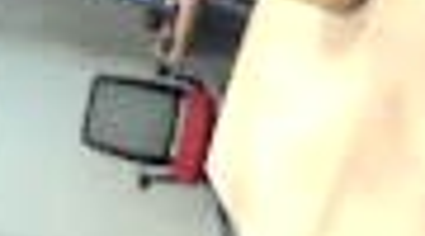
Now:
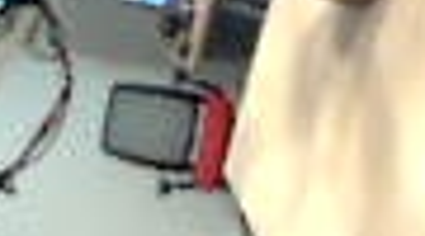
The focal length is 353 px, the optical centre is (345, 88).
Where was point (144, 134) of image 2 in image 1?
[125, 127]
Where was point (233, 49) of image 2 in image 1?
[217, 45]
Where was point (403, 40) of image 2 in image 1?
[386, 49]
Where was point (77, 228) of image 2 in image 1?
[58, 222]
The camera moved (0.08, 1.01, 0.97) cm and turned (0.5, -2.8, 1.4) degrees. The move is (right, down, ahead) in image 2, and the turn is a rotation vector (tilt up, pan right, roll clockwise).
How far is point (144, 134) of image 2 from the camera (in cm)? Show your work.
In image 1: (125, 127)
Lens distortion: too large to triangulate
Estimated depth ≈ 179.2 cm
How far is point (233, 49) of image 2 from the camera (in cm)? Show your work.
In image 1: (217, 45)
Lens distortion: too large to triangulate
Estimated depth ≈ 239.2 cm
